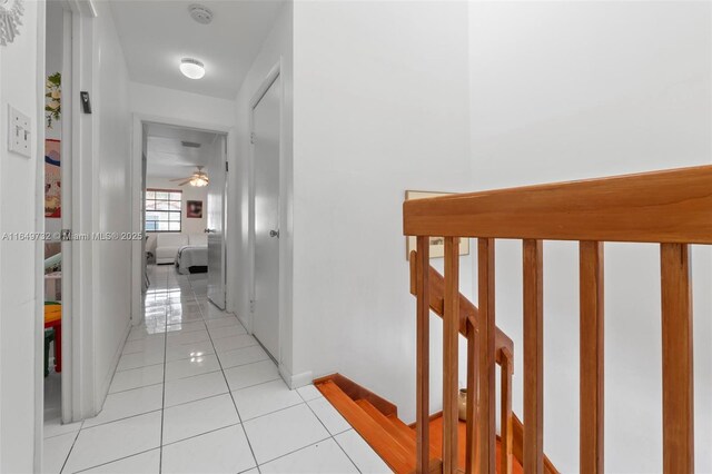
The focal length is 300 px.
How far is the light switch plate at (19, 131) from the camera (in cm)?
82.3
